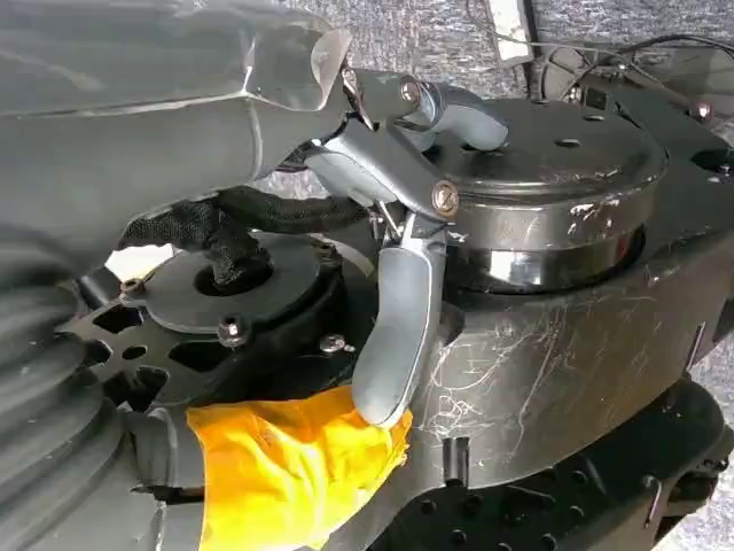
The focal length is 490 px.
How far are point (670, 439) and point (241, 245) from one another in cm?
31.7

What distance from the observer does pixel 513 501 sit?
285 millimetres

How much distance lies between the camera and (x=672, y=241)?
0.187m

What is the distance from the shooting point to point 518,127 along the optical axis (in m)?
0.181

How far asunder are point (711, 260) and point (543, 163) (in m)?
0.103

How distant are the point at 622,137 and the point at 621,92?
323 millimetres

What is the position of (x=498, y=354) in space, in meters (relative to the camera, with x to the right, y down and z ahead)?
(0.045, 0.027, 0.165)

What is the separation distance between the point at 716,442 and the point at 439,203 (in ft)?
1.065

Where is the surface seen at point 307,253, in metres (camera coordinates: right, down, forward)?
(-0.021, -0.008, 0.181)

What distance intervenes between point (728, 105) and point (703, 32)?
0.086 metres

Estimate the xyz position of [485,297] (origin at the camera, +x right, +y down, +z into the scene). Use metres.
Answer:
(0.041, 0.008, 0.167)

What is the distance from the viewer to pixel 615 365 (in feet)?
0.625

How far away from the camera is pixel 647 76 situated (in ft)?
1.597

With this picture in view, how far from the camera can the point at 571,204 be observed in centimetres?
14.7

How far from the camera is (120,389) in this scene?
14.4 centimetres

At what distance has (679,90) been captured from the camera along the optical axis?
1.761ft

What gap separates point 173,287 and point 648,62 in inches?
23.71

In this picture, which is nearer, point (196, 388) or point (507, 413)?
point (196, 388)

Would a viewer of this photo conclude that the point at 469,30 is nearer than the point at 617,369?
No

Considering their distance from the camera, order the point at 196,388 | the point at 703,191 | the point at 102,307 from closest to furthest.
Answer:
1. the point at 196,388
2. the point at 102,307
3. the point at 703,191

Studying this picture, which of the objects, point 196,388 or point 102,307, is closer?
point 196,388

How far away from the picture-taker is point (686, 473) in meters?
0.303

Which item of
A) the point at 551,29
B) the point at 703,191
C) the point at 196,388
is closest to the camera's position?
the point at 196,388
